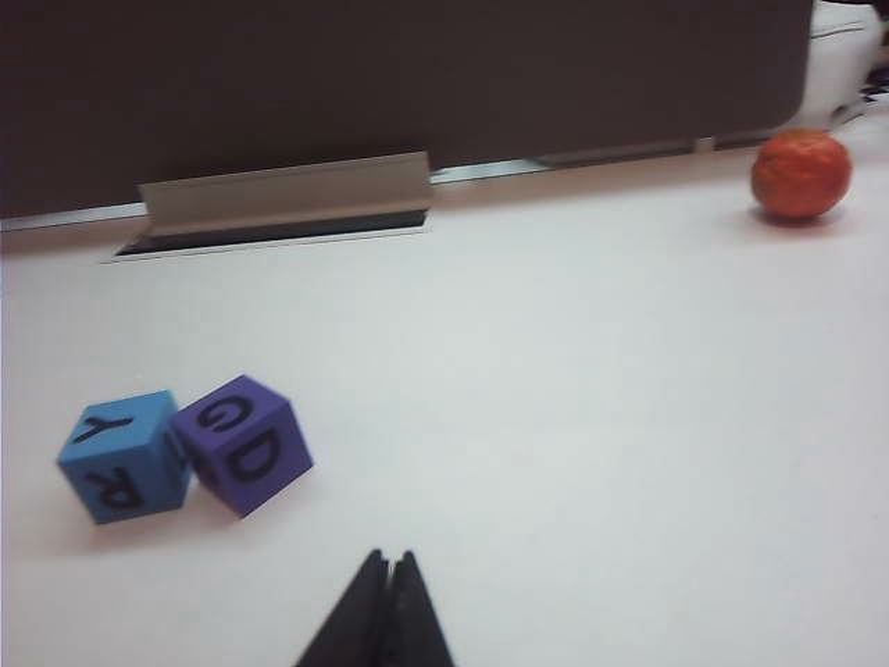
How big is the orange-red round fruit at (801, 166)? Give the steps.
True size: about 7.2 cm
Endpoints: (801, 129), (801, 216)
Size in the image = 216 - 129 = 87 px
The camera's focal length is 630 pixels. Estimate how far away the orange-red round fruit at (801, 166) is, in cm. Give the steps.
Depth = focal length * true size / size in the image = 630 * 7.2 / 87 = 52.1 cm
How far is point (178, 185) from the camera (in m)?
0.789
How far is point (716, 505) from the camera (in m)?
0.314
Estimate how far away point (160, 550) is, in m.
0.343
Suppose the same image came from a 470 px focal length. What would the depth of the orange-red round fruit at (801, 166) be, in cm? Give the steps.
Depth = focal length * true size / size in the image = 470 * 7.2 / 87 = 38.9 cm
